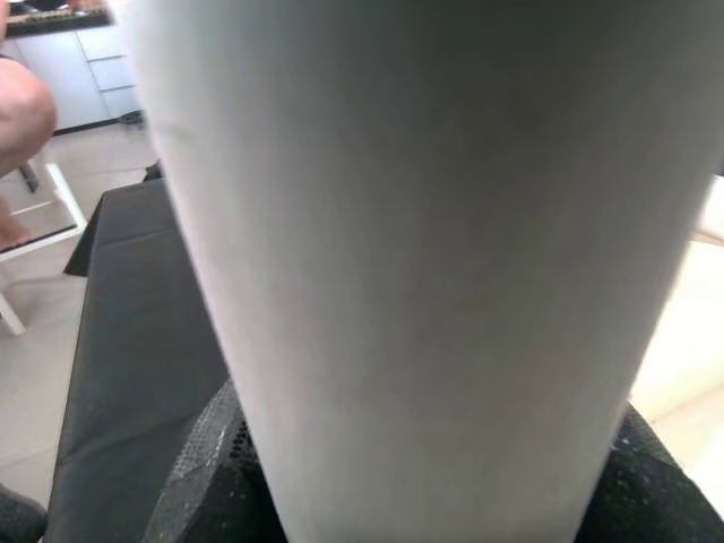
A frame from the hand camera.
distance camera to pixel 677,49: 3.7 centimetres
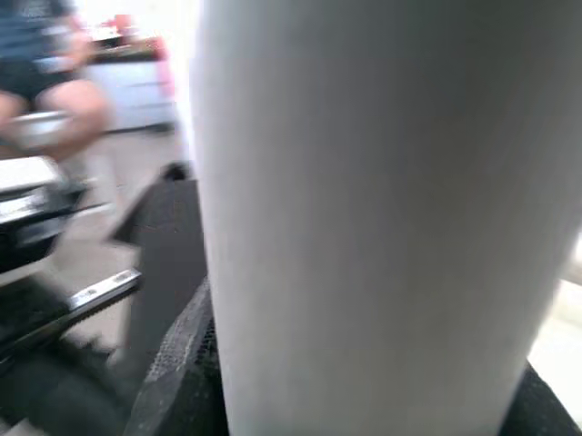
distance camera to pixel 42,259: 16.8 centimetres
